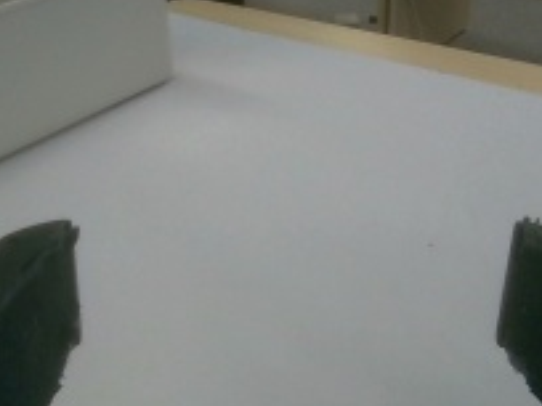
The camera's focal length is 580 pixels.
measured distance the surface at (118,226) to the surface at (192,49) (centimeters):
24.9
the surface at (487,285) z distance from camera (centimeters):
25.9
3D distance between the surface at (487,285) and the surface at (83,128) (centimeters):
28.5
